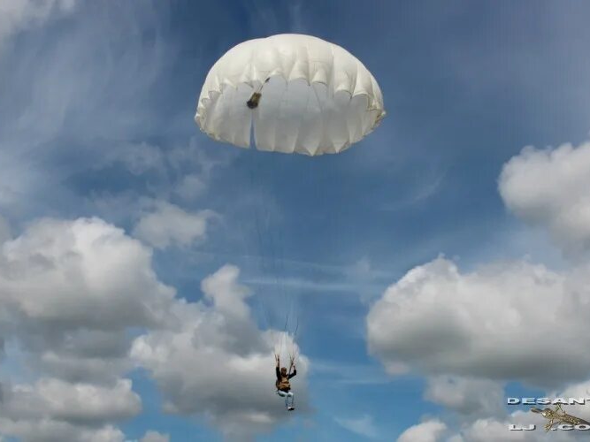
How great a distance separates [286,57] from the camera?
44.4m

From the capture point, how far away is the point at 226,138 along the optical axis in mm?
49636

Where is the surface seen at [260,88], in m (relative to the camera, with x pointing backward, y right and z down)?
(-45.80, -1.98, -7.60)

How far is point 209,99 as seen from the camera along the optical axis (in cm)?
4704

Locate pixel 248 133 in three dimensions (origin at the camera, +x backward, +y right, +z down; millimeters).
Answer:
(-49455, -2911, -5410)

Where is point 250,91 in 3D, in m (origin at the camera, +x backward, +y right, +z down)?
(-48.33, -2.68, -7.86)

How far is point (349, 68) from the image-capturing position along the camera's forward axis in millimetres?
45766

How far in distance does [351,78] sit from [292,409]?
63.0 feet

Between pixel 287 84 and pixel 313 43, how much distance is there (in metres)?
3.43

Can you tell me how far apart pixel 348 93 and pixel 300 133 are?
5.10 metres

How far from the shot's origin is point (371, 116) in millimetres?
48993

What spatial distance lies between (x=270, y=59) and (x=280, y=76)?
1.53 m

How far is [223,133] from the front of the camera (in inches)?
1944

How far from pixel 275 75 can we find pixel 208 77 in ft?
17.7

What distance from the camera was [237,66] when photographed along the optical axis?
149 ft

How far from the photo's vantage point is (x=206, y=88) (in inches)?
1867

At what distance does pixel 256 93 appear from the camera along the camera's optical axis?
155ft

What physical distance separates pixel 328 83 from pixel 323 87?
2921mm
